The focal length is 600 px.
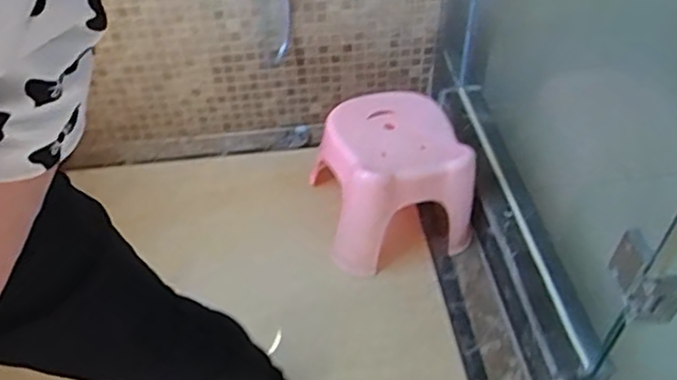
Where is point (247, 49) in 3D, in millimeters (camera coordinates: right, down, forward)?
(-204, -316, 1357)

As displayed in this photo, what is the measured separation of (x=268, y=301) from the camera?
1195 millimetres

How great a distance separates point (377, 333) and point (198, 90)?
0.721m

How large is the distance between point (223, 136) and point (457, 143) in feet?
2.121

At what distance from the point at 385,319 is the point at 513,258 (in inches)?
10.29

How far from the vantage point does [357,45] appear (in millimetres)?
1400

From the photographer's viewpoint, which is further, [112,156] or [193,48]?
[112,156]

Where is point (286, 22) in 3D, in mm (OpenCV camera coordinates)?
(-113, -364, 1312)

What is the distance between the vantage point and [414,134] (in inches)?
46.95

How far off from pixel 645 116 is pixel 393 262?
696mm

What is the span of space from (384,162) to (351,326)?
1.032 ft

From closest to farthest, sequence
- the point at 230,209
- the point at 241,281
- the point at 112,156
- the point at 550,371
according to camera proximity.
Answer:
the point at 550,371
the point at 241,281
the point at 230,209
the point at 112,156

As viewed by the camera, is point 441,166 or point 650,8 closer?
point 441,166

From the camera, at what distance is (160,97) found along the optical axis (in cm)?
143.9

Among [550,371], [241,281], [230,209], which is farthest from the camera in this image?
[230,209]

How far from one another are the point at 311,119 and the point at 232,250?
436 mm

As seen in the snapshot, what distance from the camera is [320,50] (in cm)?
139.9

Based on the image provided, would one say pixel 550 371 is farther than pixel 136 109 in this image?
No

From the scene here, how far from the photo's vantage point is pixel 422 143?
117.7cm

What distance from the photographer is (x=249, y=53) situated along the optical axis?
1.368m

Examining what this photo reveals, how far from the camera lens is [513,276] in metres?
1.087

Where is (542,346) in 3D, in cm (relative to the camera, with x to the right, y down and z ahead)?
(33.4, 25.8, 99.2)

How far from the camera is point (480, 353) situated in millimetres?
1107
